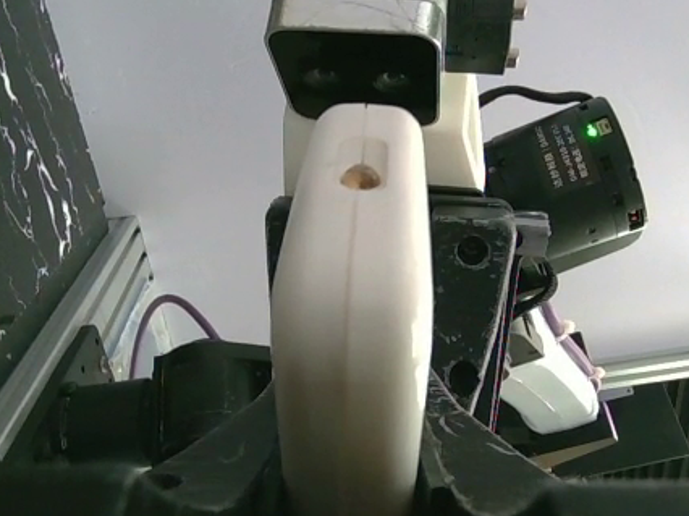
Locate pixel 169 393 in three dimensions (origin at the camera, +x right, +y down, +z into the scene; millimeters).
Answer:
(-115, 90, 415)

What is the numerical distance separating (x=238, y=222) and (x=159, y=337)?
0.164m

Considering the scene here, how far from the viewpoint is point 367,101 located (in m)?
0.167

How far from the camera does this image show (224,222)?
0.718 meters

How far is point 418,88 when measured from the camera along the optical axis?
16.0 centimetres

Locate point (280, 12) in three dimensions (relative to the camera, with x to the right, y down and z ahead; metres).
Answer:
(-0.014, -0.056, 0.147)

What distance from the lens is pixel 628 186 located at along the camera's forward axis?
0.769 feet

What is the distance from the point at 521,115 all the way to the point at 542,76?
4.4 cm

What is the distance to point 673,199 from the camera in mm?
741

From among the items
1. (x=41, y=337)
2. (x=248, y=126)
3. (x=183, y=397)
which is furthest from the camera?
(x=248, y=126)

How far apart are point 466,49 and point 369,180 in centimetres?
9.4

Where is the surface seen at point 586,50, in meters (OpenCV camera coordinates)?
(0.253, -0.216, 0.657)

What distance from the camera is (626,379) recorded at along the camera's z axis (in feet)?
2.743

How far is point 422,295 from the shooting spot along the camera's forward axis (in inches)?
2.76

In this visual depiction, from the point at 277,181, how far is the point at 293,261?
2.093 ft

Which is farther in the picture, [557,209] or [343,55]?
[557,209]

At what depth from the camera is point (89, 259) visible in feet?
1.891

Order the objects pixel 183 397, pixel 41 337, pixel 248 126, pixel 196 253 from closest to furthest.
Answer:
pixel 183 397, pixel 41 337, pixel 248 126, pixel 196 253

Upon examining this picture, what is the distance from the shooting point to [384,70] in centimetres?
15.5

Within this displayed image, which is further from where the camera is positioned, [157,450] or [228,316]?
[228,316]

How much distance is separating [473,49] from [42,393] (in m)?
0.383

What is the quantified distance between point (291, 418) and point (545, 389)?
369 mm
